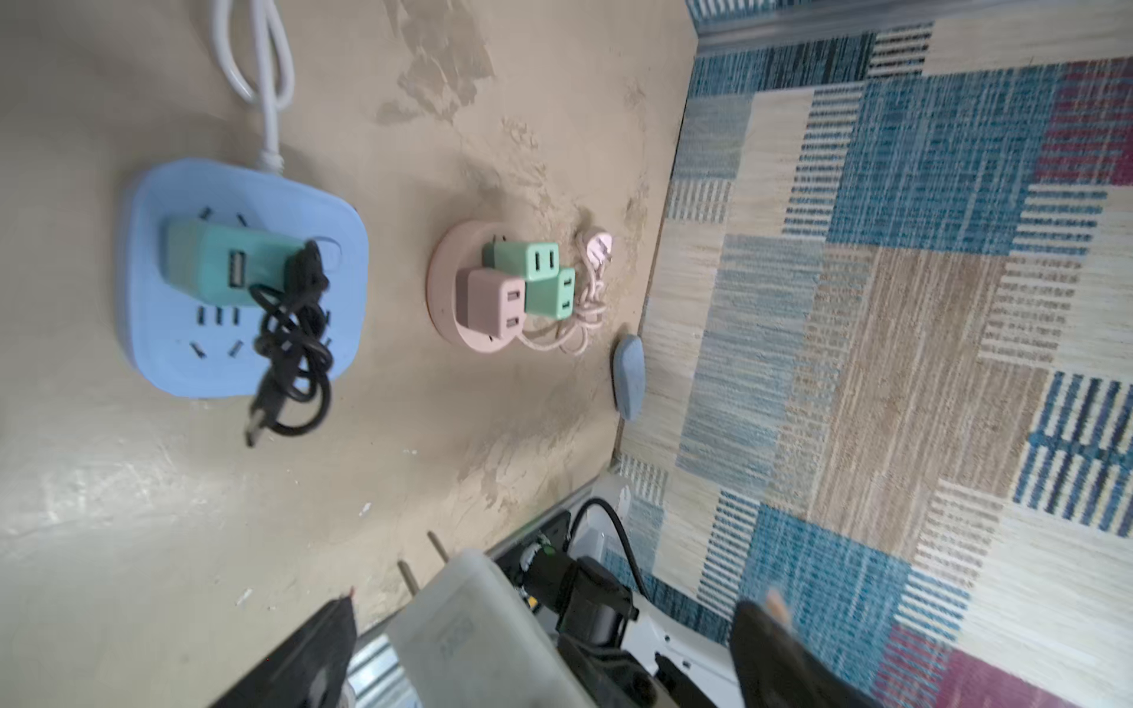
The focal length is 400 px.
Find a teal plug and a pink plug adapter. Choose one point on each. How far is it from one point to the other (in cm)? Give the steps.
Teal plug: pixel (222, 259), depth ≈ 16.6 cm
Pink plug adapter: pixel (490, 291), depth ≈ 29.6 cm
Gap in the image plane ≈ 9.3 cm
Depth gap = 29.6 - 16.6 = 13.0 cm
Straight-line distance = √(gap in the image plane² + depth gap²) = √(9.3² + 13.0²) = 16.0 cm
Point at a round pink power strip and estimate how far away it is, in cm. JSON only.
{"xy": [458, 252], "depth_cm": 30.4}
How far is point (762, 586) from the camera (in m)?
0.668
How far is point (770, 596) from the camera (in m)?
0.661
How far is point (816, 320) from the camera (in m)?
0.606
